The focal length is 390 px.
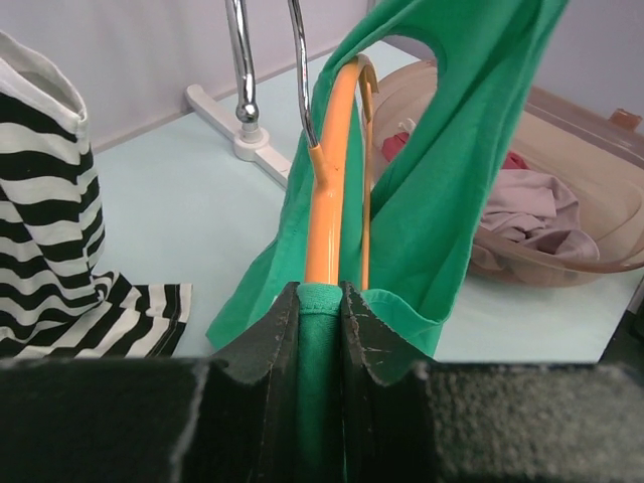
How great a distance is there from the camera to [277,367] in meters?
0.072

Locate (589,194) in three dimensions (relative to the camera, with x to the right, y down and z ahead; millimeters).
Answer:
(398, -75, 587)

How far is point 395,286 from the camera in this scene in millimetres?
257

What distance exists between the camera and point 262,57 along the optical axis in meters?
0.776

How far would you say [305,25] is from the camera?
2.650 feet

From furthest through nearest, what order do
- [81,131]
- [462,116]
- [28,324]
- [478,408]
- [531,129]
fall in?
[531,129], [28,324], [81,131], [462,116], [478,408]

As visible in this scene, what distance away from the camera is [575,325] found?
47.8 centimetres

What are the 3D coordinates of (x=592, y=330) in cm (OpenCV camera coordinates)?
(32.6, 10.5, 47.5)

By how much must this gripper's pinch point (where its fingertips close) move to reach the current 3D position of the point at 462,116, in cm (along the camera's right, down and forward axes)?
(7.2, -8.3, 5.0)

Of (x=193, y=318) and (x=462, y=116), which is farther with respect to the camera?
(x=193, y=318)

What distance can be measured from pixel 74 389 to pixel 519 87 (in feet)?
0.679

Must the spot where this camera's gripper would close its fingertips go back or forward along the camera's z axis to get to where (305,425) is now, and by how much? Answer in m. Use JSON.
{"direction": "back", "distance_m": 0.046}

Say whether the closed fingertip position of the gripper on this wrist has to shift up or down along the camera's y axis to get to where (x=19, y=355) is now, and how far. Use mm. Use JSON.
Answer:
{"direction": "down", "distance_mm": 86}

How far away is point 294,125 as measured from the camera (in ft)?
2.248

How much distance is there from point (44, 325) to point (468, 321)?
1.495ft

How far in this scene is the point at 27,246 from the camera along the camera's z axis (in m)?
0.308

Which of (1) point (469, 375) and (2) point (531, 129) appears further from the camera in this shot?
(2) point (531, 129)

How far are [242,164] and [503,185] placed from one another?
1.245ft

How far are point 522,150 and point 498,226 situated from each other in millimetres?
259

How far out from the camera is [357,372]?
0.067m

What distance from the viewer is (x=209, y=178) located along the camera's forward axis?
59.0 centimetres

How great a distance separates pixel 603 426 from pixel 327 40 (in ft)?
3.201

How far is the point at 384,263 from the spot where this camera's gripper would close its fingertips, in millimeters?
111

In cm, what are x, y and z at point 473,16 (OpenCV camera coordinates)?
(7.0, -10.8, 18.4)

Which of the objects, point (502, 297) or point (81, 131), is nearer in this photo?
point (81, 131)

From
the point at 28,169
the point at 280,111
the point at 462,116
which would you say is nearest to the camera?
the point at 462,116

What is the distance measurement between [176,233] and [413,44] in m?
0.721
